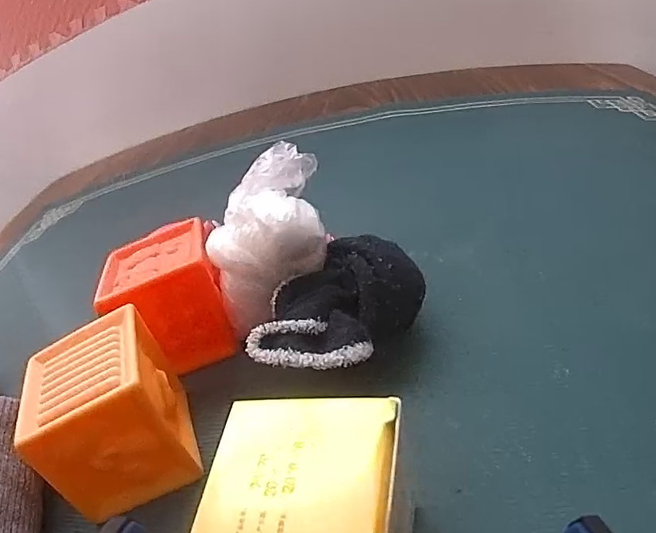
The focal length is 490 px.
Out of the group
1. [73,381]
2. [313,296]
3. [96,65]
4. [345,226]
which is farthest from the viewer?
[96,65]

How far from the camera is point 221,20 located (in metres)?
0.631

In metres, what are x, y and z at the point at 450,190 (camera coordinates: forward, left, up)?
(0.305, -0.076, 0.050)

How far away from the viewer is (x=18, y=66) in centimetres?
66.8

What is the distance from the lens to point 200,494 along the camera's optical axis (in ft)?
0.524

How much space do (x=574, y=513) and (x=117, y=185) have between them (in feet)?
1.935

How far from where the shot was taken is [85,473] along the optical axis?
148mm

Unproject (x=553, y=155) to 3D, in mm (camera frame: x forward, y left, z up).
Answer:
(322, -158, 87)

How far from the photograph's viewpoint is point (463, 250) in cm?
24.5

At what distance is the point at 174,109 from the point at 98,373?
634mm

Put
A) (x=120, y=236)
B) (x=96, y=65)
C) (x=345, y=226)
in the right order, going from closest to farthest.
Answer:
(x=345, y=226) → (x=120, y=236) → (x=96, y=65)

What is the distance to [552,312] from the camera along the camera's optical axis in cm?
19.1

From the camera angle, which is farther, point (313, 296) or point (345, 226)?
point (345, 226)

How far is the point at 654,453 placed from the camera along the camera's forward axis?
12.4 centimetres

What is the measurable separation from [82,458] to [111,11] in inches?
28.34

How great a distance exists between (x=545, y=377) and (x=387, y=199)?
0.579 feet

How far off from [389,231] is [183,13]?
1.818ft

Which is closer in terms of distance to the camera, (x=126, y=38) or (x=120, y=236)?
(x=120, y=236)

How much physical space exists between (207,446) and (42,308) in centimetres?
24.9

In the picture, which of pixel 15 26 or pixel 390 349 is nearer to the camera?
pixel 390 349

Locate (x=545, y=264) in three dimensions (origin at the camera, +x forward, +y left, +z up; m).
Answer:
(0.219, -0.103, 0.005)

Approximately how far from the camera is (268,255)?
0.191 metres

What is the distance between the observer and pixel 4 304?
390 millimetres
